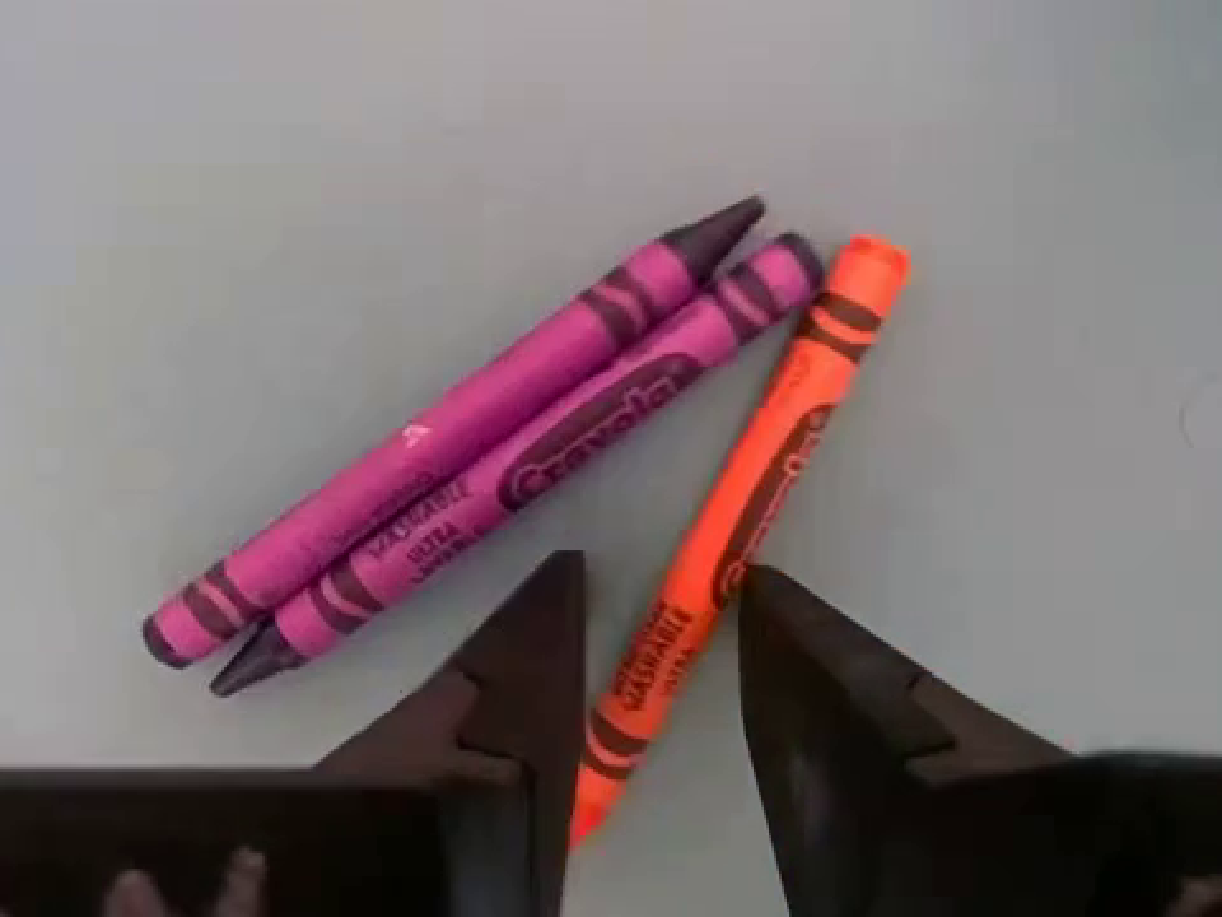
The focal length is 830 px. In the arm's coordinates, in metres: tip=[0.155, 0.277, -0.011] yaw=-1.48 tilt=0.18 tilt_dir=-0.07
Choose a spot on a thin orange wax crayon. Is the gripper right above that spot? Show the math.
Thin orange wax crayon: at (737, 518)
Spot straight below the gripper: (649, 602)
Offset right in the picture ≈ 0.010 m
Offset up in the picture ≈ 0.013 m
Picture right, in the arm's axes = (cos(yaw), sin(yaw)) = (cos(-1.48), sin(-1.48)) = (0.091, -0.996)
Picture up, in the arm's axes = (-sin(yaw), cos(yaw)) = (0.996, 0.091)
Move = offset right * picture right + offset up * picture up = 0.010 * (0.091, -0.996) + 0.013 * (0.996, 0.091) = (0.014, -0.009) m
Target = tip + move = (0.155, 0.277) + (0.014, -0.009) = (0.169, 0.268) m
Distance to move = sqrt(0.014^2 + (-0.009)^2) = 0.017 m
Lined up (within 0.02 m)? 0.017 < 0.02, so yes
